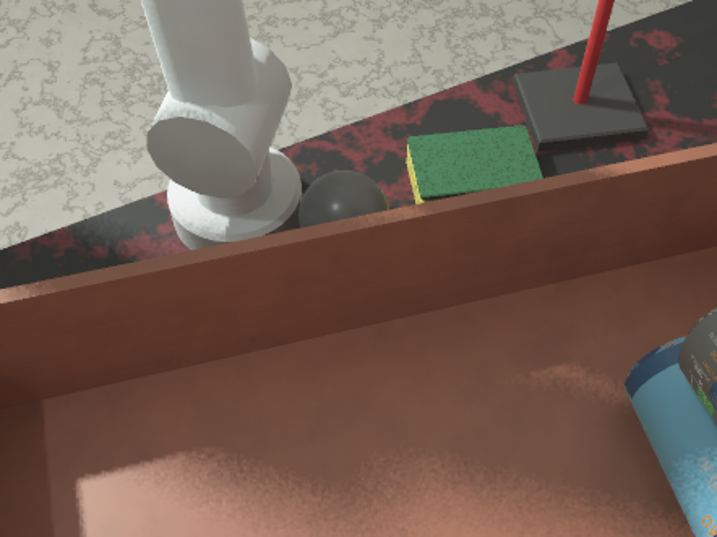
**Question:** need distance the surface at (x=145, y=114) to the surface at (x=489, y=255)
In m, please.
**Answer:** 1.590

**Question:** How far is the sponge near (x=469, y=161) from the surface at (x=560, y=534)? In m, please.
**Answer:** 0.302

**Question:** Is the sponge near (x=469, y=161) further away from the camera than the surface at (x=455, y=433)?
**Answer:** Yes

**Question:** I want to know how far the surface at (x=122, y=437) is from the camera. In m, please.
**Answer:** 0.635

